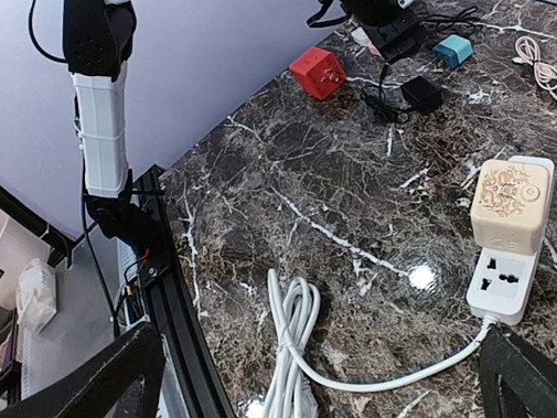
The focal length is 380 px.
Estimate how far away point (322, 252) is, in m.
0.42
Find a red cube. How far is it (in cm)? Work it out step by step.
Location: (318, 72)
Edges: (305, 54), (334, 90)
Span in the image = sqrt((334 - 305)^2 + (90 - 54)^2) = 46 px
True span: about 7.7 cm
Depth = focal length * true span / span in the image = 380 * 7.7 / 46 = 63.6 cm
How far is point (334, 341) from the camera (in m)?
0.34
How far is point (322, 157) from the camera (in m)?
0.53
